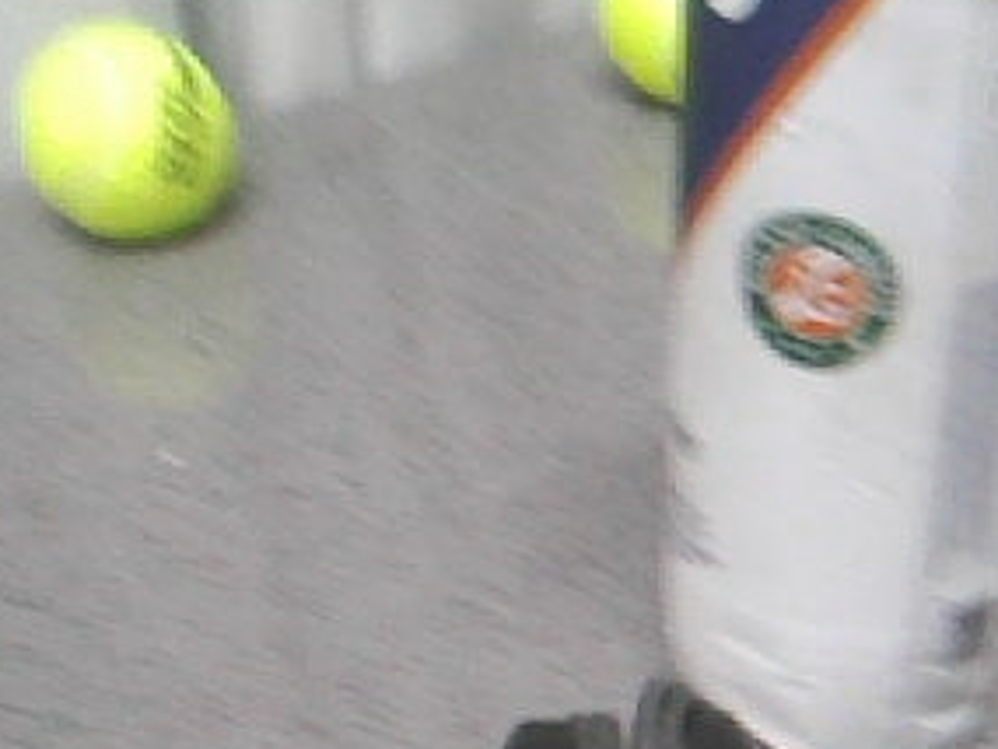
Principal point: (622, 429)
Camera-frame coordinates of the tennis ball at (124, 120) (x right, y down, z forward), in m?
-0.151, -0.094, 0.522
